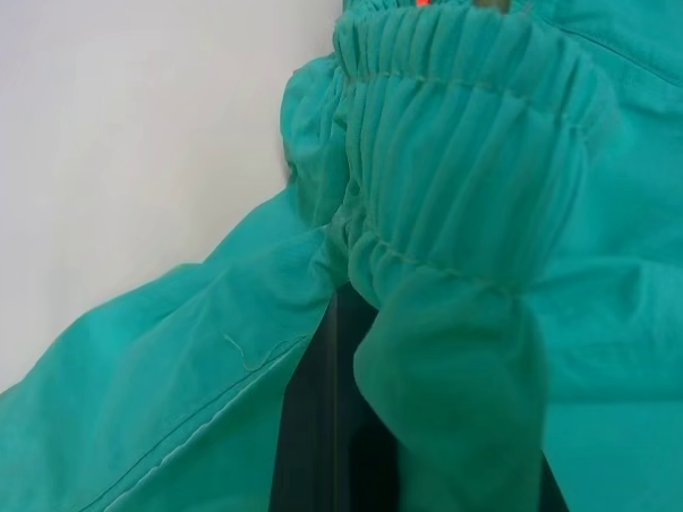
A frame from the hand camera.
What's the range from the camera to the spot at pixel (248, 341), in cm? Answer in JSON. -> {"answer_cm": 10.1}
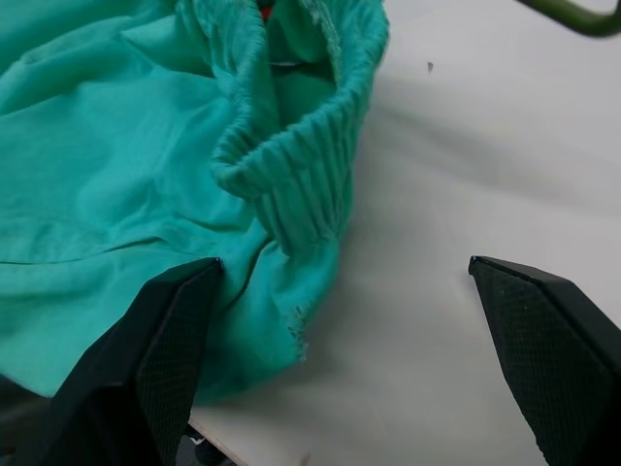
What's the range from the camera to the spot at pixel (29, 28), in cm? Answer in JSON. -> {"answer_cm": 15.3}
